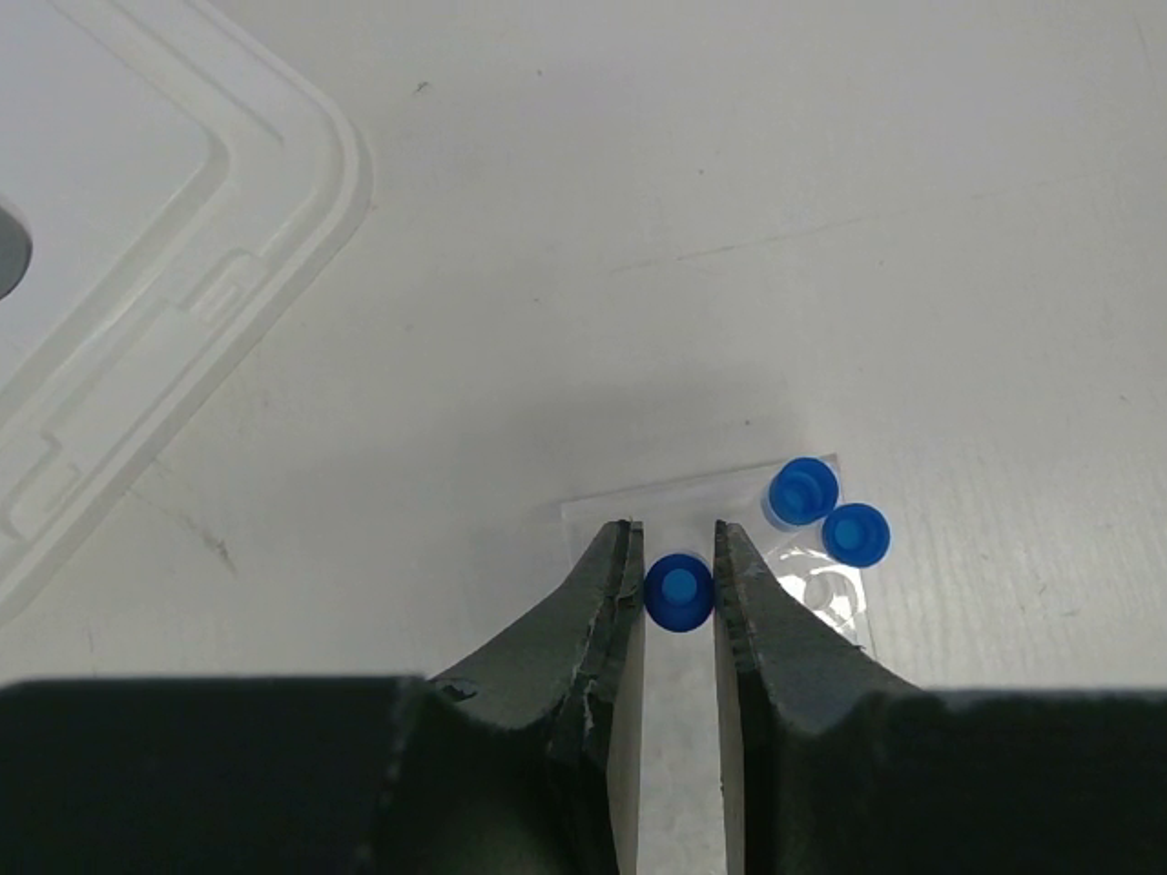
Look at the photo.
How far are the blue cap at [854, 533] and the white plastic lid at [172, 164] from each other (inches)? 9.6 inches
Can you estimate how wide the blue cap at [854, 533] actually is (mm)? 13 millimeters
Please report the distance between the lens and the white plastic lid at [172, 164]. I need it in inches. 9.9 inches
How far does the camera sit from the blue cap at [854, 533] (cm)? 15.9 centimeters
